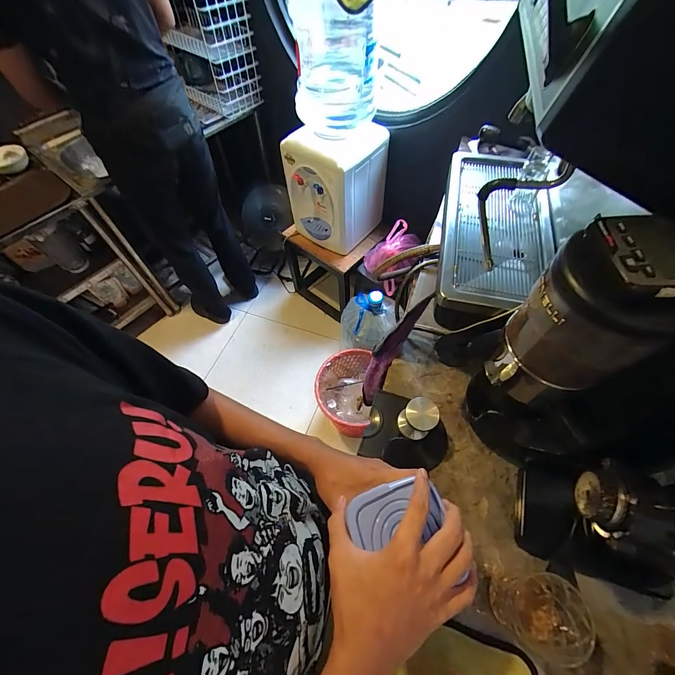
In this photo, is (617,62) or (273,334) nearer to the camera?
(617,62)

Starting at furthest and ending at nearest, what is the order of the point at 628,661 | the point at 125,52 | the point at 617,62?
the point at 125,52, the point at 628,661, the point at 617,62

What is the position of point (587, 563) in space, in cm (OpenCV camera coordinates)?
(35.1, 31.7, 45.2)

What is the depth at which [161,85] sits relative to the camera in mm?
935

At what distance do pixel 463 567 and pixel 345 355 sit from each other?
1082 millimetres

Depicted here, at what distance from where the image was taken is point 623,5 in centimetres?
22.6

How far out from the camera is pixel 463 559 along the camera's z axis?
0.304m

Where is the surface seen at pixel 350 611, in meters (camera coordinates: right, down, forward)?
(0.011, 0.234, 0.274)

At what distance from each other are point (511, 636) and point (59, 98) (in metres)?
1.577

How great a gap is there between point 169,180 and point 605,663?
1540mm

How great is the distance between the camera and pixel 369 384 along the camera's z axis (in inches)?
29.24

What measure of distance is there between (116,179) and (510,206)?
1.275 meters

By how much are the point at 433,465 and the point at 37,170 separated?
1.662m

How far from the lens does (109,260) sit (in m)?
1.463

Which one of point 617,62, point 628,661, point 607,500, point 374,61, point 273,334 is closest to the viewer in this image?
point 617,62

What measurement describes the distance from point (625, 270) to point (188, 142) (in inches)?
47.63

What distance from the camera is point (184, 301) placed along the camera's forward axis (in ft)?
6.188

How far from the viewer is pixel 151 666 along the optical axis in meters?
0.153

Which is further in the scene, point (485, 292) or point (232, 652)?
point (485, 292)

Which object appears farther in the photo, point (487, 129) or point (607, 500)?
point (487, 129)

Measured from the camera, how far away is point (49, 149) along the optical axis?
1310 millimetres

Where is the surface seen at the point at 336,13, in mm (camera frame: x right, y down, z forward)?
(-4, -802, 796)

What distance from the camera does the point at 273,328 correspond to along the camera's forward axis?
181.0 cm
